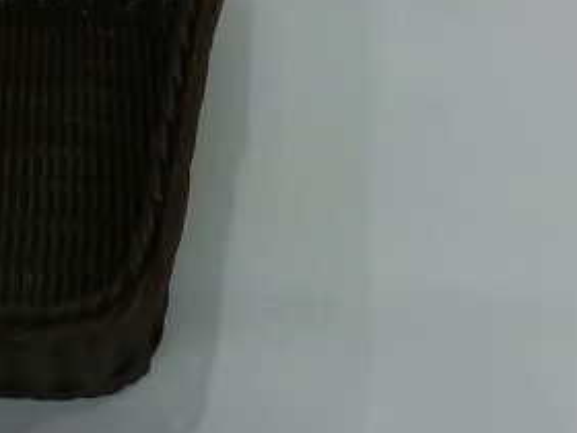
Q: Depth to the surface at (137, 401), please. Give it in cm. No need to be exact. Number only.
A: 52
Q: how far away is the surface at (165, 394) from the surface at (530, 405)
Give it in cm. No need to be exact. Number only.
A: 15
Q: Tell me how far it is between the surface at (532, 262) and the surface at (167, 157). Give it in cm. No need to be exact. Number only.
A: 18
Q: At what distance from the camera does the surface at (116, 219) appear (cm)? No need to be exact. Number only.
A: 59
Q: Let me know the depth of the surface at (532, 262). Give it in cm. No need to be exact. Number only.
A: 57
